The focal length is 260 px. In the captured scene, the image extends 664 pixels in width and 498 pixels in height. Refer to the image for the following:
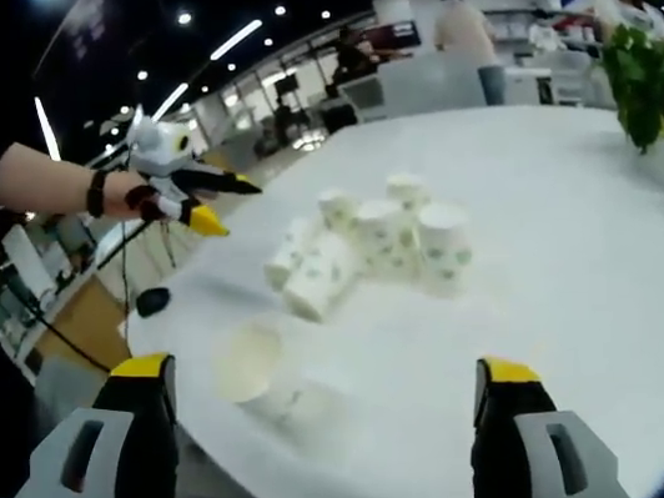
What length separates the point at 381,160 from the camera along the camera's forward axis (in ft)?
2.100

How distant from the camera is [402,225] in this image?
271 millimetres

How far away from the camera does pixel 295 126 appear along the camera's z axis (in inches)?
192.36

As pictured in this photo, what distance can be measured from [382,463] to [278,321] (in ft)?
0.682

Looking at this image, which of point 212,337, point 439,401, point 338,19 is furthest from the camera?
point 338,19

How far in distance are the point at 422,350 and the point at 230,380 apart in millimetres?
163

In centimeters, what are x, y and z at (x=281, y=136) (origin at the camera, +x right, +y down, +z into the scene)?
(-100.7, -226.5, 493.9)

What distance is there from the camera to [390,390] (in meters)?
0.198

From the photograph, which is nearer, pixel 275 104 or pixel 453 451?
pixel 453 451

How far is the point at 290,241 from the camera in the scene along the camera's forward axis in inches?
13.31

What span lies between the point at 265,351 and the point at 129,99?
18.299ft

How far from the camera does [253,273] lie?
1.380 ft

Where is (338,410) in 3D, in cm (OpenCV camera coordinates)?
(0.7, 13.8, 19.8)

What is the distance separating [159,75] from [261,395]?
536.1 centimetres

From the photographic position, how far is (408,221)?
28.0 centimetres

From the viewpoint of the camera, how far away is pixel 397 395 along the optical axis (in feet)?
0.629

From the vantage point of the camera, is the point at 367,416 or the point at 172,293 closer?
the point at 367,416
